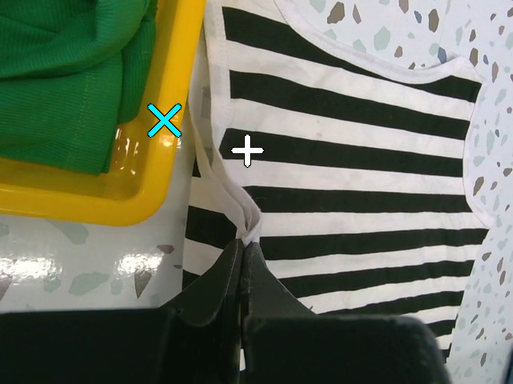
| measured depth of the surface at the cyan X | 14 cm |
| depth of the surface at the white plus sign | 22 cm |
